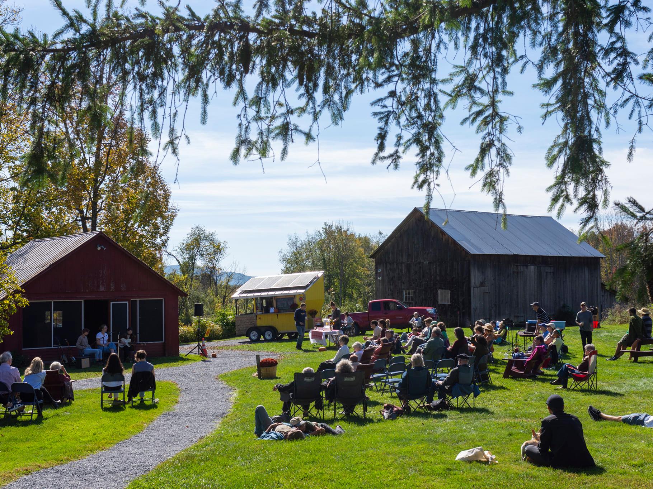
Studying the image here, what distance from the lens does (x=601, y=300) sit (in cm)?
3735

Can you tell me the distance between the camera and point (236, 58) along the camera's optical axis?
233 inches

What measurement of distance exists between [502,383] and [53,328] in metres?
16.6

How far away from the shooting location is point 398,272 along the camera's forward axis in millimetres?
36295

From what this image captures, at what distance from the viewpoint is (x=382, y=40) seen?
5896mm

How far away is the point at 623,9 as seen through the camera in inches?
206

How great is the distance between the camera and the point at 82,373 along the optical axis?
20.2 meters

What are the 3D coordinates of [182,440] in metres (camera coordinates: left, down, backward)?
(2.38, 3.25, -10.09)

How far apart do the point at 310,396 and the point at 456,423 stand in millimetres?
2708

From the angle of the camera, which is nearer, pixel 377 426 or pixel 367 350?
pixel 377 426

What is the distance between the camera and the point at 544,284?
3450 cm

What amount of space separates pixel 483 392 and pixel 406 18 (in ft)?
30.2

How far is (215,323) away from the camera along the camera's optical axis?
37427 mm

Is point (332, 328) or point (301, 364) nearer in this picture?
point (301, 364)

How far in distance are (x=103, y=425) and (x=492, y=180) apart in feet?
28.9

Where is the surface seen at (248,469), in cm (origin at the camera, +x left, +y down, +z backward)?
(98, 285, -767)

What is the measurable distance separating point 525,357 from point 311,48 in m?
11.7

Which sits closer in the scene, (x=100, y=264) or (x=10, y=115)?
(x=10, y=115)

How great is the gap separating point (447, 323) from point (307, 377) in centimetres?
2268

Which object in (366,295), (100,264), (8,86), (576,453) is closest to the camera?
(8,86)

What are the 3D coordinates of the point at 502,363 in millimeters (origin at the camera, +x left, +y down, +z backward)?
(-5035, 3390, -17167)

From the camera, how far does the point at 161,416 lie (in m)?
12.5

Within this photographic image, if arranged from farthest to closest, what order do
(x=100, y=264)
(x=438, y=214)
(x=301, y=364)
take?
1. (x=438, y=214)
2. (x=100, y=264)
3. (x=301, y=364)
